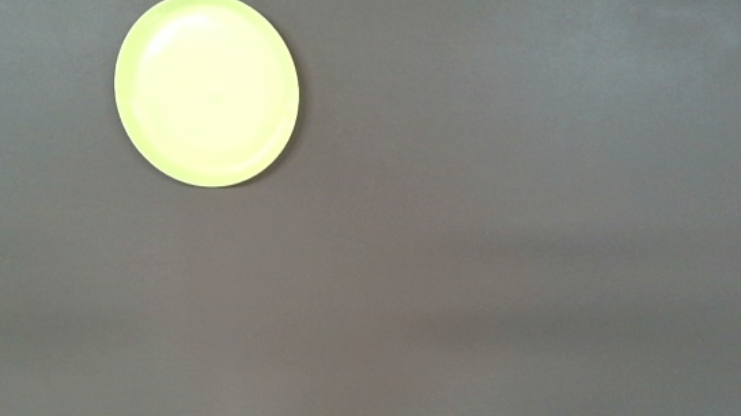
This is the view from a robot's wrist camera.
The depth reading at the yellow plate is 53.7 cm.
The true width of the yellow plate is 18.6 cm.
